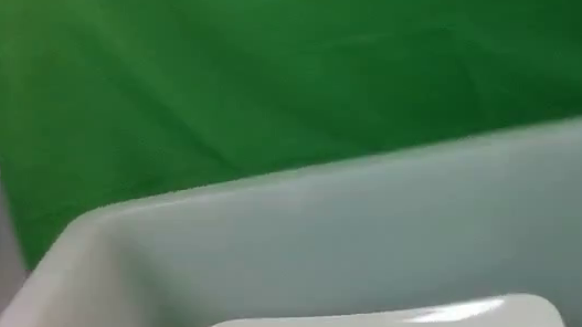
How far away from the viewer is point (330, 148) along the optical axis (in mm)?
667

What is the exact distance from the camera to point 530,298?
57.6cm

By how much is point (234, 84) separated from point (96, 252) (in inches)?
5.45

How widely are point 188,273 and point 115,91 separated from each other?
5.00 inches

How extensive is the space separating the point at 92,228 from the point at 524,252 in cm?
26.4

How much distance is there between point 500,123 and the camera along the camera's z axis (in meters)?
0.656

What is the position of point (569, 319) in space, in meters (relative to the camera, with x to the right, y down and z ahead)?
(0.179, 0.101, 0.626)

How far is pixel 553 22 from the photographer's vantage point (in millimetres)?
637

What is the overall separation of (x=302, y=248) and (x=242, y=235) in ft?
0.123

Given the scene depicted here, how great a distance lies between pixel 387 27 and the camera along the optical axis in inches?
25.30

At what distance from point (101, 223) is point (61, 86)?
99 mm

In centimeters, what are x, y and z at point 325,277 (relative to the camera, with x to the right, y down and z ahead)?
(2.1, 7.2, 63.3)

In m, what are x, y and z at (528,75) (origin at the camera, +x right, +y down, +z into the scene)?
(0.156, -0.059, 0.647)

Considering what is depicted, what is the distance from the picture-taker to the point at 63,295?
1.829ft

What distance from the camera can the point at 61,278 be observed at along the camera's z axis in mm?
565

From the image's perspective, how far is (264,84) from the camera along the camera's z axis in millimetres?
658

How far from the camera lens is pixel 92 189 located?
2.243ft

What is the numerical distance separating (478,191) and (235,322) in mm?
173
